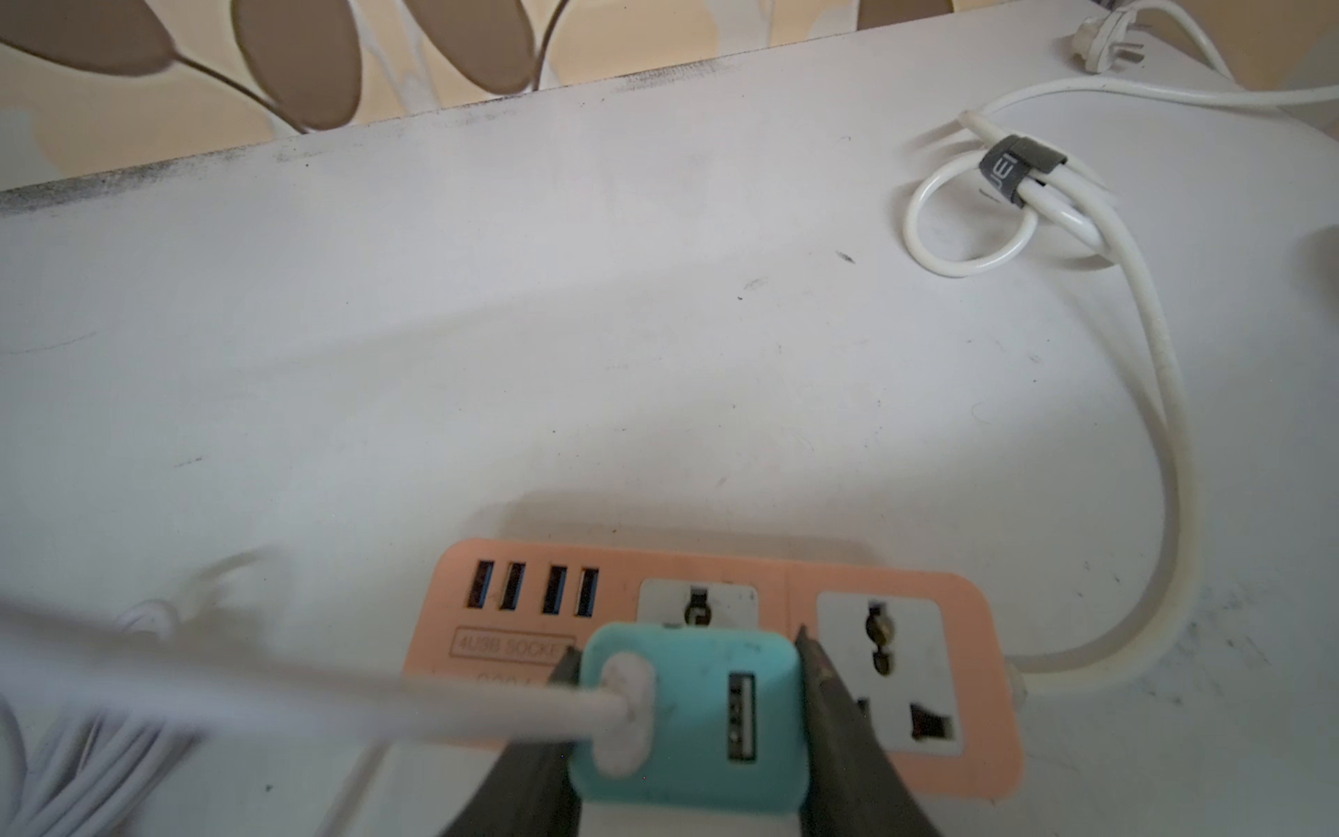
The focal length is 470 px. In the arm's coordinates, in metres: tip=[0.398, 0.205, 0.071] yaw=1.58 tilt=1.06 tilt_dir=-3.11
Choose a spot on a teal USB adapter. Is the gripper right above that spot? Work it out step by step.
Teal USB adapter: pixel (695, 731)
Spot straight below the gripper: (684, 677)
Gap right in the image: about 0.003 m
Gap up in the image: about -0.009 m
Image right, in the arm's axes = (cos(yaw), sin(yaw)) = (cos(1.58), sin(1.58)) = (-0.009, 1.000)
Image up, in the arm's axes = (-sin(yaw), cos(yaw)) = (-1.000, -0.009)
Move = gap right * image right + gap up * image up = 0.003 * (-0.009, 1.000) + (-0.009) * (-1.000, -0.009) = (0.009, 0.003) m
Goal = tip + move = (0.398, 0.205) + (0.009, 0.003) = (0.407, 0.208) m
Distance to move = sqrt(0.009^2 + 0.003^2) = 0.009 m
Lined up (within 0.02 m)? 0.009 < 0.02, so yes
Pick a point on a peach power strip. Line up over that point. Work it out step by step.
Peach power strip: pixel (971, 731)
Spot straight below the gripper: (684, 677)
Gap right in the image: about 0.072 m
Gap up in the image: about -0.007 m
Image right, in the arm's axes = (cos(yaw), sin(yaw)) = (cos(1.58), sin(1.58)) = (-0.009, 1.000)
Image up, in the arm's axes = (-sin(yaw), cos(yaw)) = (-1.000, -0.009)
Move = gap right * image right + gap up * image up = 0.072 * (-0.009, 1.000) + (-0.007) * (-1.000, -0.009) = (0.006, 0.072) m
Goal = tip + move = (0.398, 0.205) + (0.006, 0.072) = (0.404, 0.277) m
Distance to move = sqrt(0.006^2 + 0.072^2) = 0.072 m
Lined up to begin with (within 0.02 m)? 0.072 >= 0.02, so no
